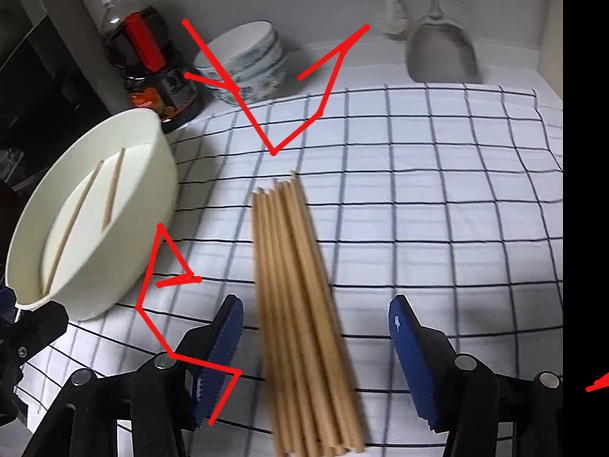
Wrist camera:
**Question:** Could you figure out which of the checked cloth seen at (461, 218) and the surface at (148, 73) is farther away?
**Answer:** surface at (148, 73)

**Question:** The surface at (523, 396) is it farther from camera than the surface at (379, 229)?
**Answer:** no

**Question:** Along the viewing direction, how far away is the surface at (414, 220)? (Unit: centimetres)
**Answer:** 23.5

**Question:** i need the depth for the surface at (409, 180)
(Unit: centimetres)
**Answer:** 25.9

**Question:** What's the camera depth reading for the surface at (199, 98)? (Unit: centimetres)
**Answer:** 43.9

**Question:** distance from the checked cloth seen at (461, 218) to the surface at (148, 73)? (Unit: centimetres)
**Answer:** 42.7

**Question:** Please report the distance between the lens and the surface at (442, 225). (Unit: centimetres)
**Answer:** 22.4

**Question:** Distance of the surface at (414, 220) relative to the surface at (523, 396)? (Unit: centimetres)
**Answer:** 19.5

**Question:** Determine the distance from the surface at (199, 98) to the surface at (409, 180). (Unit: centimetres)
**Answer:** 34.9

